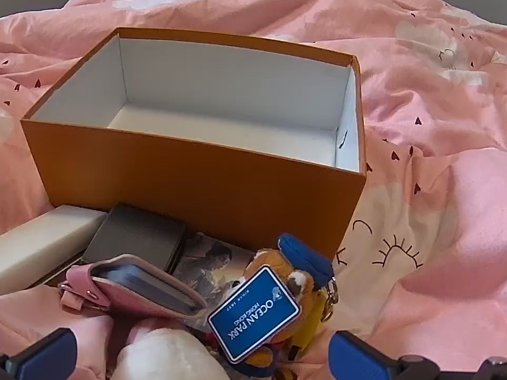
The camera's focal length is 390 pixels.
Which side of the pink pouch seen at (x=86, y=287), left or right in the image, would need padding to protect it from a sideways knock against the blue card seen at (x=261, y=306)?
right
If the pink pouch and the blue card seen at (x=261, y=306) were packed in a box in reverse order from how the photo shows them, which side would the pink pouch be on, right or left?
right
